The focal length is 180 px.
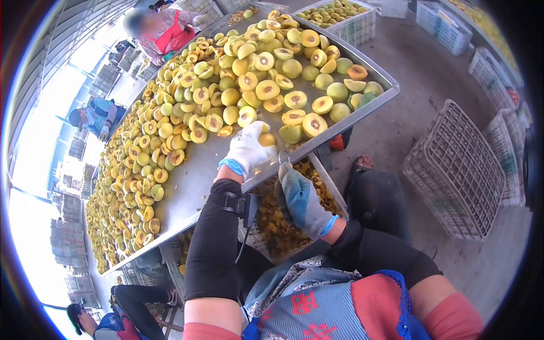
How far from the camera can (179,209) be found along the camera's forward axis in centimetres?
52.5

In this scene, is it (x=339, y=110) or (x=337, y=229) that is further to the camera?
(x=339, y=110)

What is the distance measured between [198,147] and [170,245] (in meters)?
0.548

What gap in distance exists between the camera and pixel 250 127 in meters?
0.392

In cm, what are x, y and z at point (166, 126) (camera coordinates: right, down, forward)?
(-40.2, -15.7, 57.1)

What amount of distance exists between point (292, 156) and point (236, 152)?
12.0 centimetres

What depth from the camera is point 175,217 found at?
0.521 meters

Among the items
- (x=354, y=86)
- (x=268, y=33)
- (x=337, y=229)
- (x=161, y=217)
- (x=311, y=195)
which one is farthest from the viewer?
(x=161, y=217)

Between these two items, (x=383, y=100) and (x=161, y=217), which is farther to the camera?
(x=161, y=217)

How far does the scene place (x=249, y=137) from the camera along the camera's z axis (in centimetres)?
37.9

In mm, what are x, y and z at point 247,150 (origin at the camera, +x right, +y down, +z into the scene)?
(-51, -36, 366)

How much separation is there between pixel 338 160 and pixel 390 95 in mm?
485

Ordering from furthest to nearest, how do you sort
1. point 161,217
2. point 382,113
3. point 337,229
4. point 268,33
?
point 382,113 > point 161,217 > point 268,33 > point 337,229

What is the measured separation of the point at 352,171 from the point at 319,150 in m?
0.272

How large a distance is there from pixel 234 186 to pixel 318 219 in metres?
0.162

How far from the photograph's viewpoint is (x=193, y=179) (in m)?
0.535

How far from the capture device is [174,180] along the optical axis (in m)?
0.586

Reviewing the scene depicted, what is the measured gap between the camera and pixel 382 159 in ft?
2.330

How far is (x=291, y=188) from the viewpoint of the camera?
288mm

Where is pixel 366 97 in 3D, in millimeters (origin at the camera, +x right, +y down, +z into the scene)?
(235, -174, 364)

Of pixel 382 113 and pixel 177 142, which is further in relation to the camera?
pixel 382 113

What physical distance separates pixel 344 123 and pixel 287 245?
18.38 inches

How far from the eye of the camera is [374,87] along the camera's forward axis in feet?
1.169
